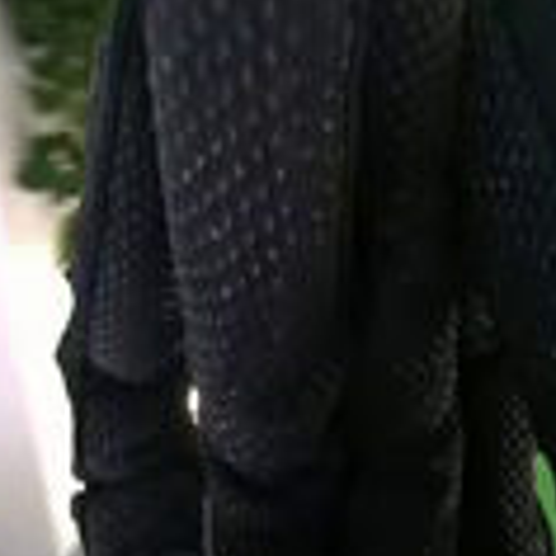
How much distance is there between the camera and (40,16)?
2.840 metres

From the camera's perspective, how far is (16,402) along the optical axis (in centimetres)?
310.8

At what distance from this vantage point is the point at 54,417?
3235mm

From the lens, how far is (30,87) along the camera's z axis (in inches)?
117.16

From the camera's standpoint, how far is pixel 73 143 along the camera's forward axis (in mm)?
3031

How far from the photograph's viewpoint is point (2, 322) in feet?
9.904
